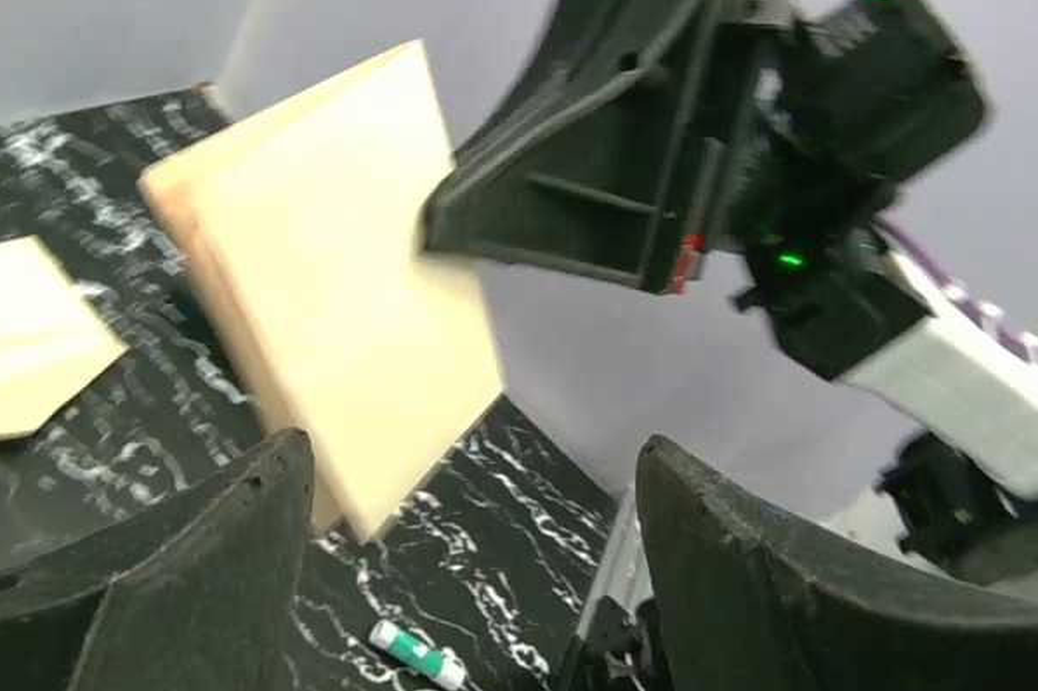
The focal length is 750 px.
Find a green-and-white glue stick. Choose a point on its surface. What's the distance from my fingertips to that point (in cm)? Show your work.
Where the fingertips would meet: pixel (470, 442), depth ≈ 14.9 cm
Green-and-white glue stick: pixel (438, 665), depth ≈ 59.2 cm
Ahead = object depth − fingertip depth = 59.2 − 14.9 = 44.3 cm
Right of the fingertips ≈ -3.3 cm
Down from the fingertips ≈ 23.0 cm
Distance = √(ahead² + right² + down²) = √(44.3² + (-3.3)² + 23.0²) = 50.0 cm
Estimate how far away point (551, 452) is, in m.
0.892
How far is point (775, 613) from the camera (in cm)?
7.7
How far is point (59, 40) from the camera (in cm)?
66.0
